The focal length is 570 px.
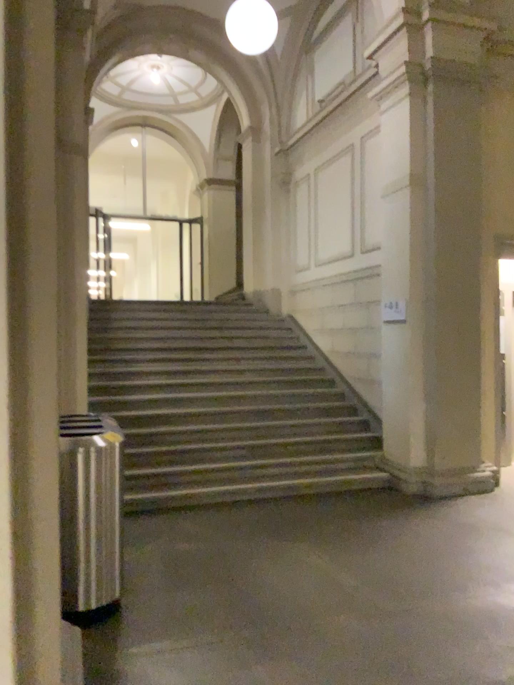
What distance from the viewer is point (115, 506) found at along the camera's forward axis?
3.26m

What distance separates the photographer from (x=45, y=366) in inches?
82.0

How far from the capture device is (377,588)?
3.54 m

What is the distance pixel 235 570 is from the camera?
3.84 meters

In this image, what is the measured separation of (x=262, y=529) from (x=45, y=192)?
339 centimetres

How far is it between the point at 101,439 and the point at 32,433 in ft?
3.85

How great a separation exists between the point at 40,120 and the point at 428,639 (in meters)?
3.00

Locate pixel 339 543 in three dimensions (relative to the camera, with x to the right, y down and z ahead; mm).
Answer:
(616, 1524, 4320)

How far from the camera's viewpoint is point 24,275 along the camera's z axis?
6.74 ft

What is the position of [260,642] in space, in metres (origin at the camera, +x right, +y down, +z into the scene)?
(0.01, 1.53, 2.92)

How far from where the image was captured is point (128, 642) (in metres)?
2.94

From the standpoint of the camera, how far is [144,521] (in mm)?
4902

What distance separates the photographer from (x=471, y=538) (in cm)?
443

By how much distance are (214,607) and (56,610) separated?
140 cm

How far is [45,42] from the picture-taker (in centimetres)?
208

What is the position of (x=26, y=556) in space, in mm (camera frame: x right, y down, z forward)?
(-841, 786, 2090)
